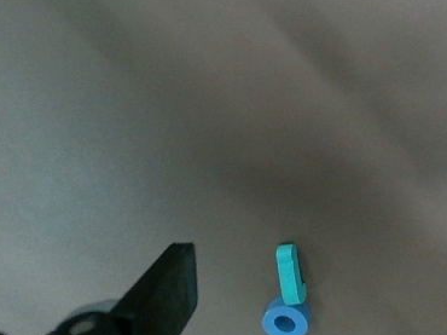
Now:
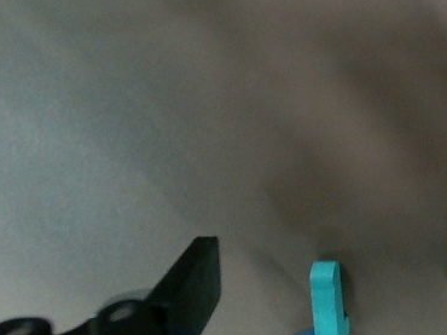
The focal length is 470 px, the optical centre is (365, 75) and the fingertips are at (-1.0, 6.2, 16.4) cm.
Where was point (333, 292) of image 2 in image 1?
[292, 265]
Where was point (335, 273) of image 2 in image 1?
[293, 252]
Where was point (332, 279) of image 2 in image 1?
[292, 256]
